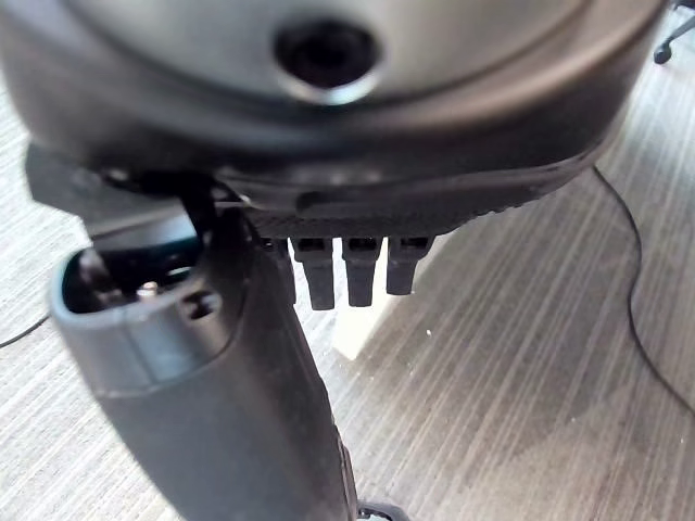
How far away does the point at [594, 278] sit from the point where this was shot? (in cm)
70.2 cm
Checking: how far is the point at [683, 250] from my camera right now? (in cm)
74.1 cm
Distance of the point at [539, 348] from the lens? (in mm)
638 mm
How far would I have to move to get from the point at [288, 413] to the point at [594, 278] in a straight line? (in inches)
32.9 in
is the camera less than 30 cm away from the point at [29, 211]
nope
